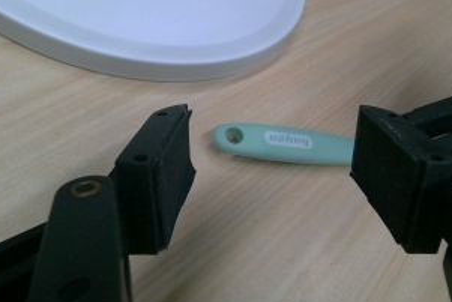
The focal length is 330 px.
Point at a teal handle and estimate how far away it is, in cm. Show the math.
Pixel: (290, 144)
Edge pixels: (281, 161), (284, 127)
Apparent size = √((284 - 281)² + (161 - 127)²) = 34 px
True size ≈ 1.5 cm
Distance = focal length · true size / apparent size = 330 · 1.5 / 34 = 14.6 cm
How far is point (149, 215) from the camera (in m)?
0.07
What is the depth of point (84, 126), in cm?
12.6
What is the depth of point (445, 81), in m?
0.25
